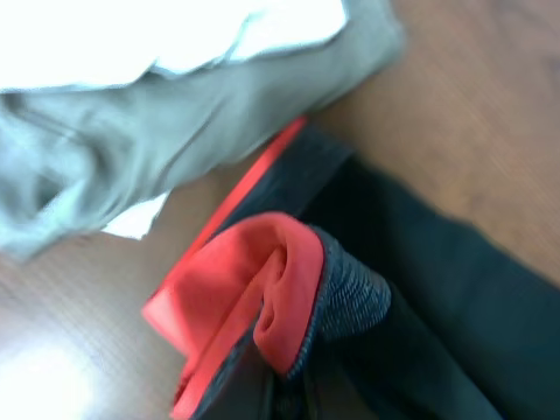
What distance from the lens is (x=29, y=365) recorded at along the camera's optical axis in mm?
201

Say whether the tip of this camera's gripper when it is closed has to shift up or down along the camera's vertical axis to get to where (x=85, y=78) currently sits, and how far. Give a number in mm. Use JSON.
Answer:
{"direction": "up", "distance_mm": 90}

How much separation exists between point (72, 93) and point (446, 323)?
0.914 ft

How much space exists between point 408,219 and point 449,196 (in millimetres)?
44

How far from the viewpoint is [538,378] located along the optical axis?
29.3 centimetres

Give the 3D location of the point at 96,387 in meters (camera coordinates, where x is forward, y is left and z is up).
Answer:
(0.208, 0.100, -0.097)

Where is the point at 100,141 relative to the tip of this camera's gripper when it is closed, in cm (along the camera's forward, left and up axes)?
(8.4, 8.5, 6.6)

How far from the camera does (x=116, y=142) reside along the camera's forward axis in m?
0.182

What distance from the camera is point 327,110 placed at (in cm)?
27.8

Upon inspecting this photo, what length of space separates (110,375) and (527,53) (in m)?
0.429

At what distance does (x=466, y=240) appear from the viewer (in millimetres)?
293

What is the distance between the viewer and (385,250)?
272mm

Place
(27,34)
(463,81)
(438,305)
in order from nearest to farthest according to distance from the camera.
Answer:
(27,34) → (438,305) → (463,81)

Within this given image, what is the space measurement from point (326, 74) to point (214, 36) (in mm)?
85

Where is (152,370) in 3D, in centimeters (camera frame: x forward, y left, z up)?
(21.7, 7.3, -9.2)

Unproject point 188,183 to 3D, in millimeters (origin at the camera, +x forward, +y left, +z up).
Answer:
(240, 57, 17)

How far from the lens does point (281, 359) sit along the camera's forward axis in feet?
0.250

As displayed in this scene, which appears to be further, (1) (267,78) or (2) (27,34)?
(1) (267,78)

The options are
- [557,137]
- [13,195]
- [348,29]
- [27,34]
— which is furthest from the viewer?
[557,137]

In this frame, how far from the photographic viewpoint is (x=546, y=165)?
1.087 feet

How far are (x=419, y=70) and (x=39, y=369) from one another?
332mm

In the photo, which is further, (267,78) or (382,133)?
(382,133)

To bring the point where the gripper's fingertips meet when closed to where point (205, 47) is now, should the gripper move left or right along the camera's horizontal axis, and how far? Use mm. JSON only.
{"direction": "left", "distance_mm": 36}

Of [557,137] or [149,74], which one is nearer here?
[149,74]

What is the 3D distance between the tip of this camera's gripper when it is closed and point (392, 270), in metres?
0.194

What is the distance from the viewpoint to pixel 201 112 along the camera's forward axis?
0.646 feet

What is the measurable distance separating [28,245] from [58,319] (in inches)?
1.82
